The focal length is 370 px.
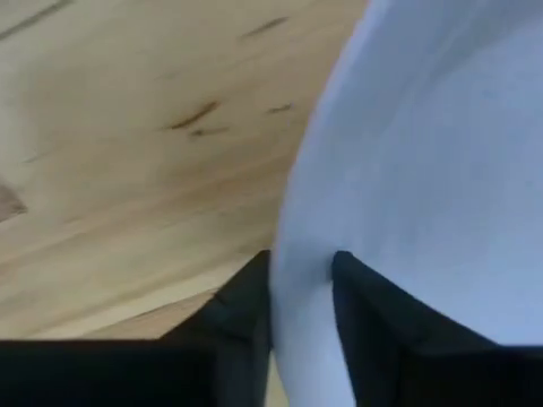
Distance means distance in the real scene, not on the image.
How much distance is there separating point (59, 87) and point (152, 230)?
0.141 feet

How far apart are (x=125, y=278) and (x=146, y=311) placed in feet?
0.05

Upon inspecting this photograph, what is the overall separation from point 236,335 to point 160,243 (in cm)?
5.6

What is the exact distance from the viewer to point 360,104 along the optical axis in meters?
0.09

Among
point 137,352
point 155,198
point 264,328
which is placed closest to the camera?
point 137,352

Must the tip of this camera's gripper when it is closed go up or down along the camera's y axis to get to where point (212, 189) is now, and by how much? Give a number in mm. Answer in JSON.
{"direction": "up", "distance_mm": 24}

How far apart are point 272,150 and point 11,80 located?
63 millimetres

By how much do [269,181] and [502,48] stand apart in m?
0.06

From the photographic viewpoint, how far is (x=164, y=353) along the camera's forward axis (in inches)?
1.35

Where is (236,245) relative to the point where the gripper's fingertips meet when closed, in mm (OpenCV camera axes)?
(-21, -7, 2)

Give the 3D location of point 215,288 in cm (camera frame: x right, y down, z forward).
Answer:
(-1.8, 2.8, 11.9)

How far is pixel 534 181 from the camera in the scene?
0.322ft

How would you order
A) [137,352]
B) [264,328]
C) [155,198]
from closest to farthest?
[137,352]
[264,328]
[155,198]

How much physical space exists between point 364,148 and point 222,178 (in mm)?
38

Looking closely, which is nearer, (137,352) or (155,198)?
(137,352)

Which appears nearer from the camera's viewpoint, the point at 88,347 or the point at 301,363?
the point at 88,347

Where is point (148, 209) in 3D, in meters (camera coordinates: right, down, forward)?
(-0.034, 0.002, 0.103)

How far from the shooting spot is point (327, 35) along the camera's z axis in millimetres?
85

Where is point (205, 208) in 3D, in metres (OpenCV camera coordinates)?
(-0.019, 0.001, 0.104)

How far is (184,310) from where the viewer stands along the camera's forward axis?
0.401 ft

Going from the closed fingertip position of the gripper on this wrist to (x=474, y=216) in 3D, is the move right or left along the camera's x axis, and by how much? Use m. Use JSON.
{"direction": "right", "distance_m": 0.046}

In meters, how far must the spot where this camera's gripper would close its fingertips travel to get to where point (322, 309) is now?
0.01

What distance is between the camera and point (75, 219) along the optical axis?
102 millimetres

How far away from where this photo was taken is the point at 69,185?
0.10m

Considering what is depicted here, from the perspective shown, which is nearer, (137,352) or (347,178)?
(137,352)

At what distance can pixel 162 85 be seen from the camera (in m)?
0.09

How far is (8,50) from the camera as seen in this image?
0.08 metres
